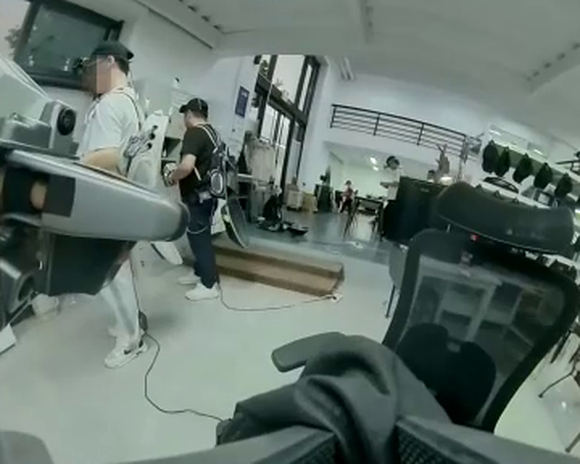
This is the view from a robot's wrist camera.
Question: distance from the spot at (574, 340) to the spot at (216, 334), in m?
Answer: 3.421 m

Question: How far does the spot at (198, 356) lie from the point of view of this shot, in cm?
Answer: 144.8 cm

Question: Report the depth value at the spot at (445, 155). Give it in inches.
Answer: 77.3 in

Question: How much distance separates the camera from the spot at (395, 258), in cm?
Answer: 172.4 cm

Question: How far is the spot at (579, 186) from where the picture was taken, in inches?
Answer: 51.6 in

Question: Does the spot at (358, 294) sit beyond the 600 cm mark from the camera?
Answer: No

